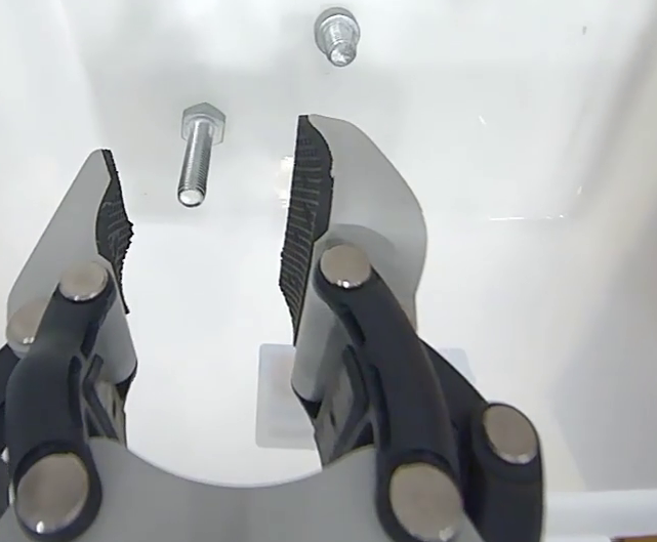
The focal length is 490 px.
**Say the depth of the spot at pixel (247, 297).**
220mm.

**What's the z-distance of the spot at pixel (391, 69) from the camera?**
147mm.

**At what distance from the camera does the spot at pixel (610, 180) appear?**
185mm.

